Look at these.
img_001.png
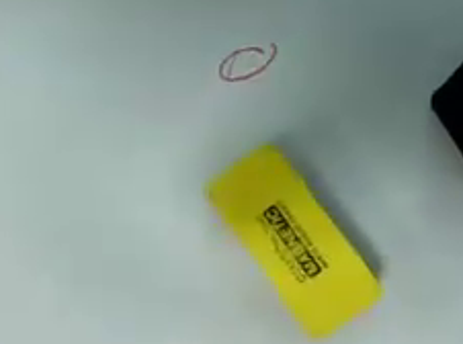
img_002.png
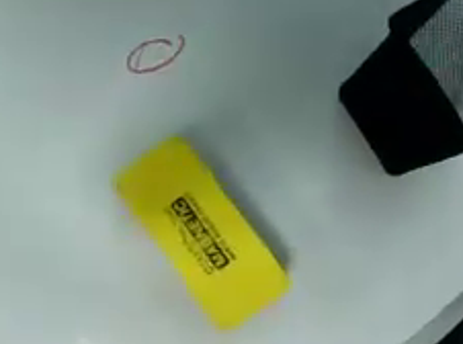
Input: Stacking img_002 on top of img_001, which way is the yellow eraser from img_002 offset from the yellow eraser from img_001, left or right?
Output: left
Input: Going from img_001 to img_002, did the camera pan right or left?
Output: right
